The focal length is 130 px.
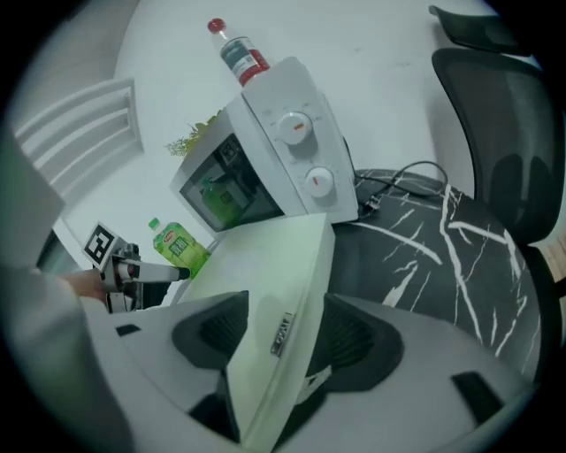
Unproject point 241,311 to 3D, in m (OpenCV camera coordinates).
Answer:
(-0.031, 0.061, 0.085)

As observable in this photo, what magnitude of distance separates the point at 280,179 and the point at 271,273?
0.131m

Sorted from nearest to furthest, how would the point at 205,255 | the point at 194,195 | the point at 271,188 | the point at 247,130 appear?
the point at 247,130 < the point at 271,188 < the point at 194,195 < the point at 205,255

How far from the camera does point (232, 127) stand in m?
0.159

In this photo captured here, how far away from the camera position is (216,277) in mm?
160

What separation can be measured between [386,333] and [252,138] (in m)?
0.212

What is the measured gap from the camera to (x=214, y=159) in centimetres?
21.0

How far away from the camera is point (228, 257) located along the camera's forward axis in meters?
0.233

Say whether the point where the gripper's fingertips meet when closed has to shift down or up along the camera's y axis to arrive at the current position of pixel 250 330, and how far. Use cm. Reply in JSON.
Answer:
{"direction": "down", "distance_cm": 5.7}

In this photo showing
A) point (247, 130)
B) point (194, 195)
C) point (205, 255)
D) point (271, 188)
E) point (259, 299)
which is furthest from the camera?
point (205, 255)

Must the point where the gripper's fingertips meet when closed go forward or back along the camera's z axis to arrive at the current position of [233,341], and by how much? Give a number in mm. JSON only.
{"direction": "back", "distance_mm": 38}

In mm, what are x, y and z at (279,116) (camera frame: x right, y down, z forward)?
(-7, -133, 133)

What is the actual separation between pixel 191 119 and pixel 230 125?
640mm

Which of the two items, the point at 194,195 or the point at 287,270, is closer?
the point at 287,270

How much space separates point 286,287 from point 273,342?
50 mm

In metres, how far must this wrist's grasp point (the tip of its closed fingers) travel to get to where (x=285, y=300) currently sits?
0.027

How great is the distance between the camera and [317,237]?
166 millimetres

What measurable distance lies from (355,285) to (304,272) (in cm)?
7.6

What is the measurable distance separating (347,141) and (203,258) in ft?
1.910

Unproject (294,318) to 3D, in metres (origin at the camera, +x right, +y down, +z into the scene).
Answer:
(0.010, 0.088, 0.114)

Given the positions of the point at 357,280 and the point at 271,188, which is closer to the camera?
the point at 357,280

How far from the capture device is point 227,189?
0.257 meters

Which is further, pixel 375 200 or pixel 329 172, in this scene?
pixel 375 200

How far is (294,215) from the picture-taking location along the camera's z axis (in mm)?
230

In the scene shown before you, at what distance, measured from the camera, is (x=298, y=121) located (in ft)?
0.406

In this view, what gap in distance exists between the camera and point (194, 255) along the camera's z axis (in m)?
0.321

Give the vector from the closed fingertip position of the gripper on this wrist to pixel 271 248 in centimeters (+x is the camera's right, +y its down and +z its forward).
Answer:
(-0.8, -2.8, 4.8)
